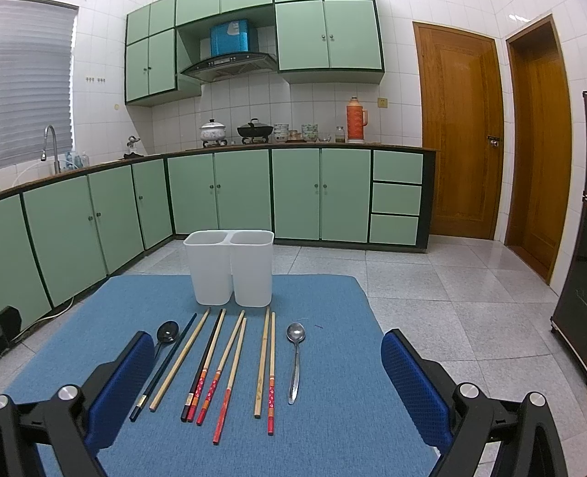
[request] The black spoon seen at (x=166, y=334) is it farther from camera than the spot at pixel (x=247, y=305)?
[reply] No.
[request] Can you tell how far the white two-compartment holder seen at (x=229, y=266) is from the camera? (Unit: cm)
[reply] Approx. 46.3 cm.
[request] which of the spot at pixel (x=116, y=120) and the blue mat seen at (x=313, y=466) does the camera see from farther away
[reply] The spot at pixel (x=116, y=120).
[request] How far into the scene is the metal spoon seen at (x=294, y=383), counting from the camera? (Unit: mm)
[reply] Approx. 320 mm.
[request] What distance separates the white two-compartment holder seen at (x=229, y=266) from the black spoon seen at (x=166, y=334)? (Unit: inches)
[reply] Approx. 6.1 in.
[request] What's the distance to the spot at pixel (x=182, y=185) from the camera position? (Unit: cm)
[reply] Approx. 222.1 cm.
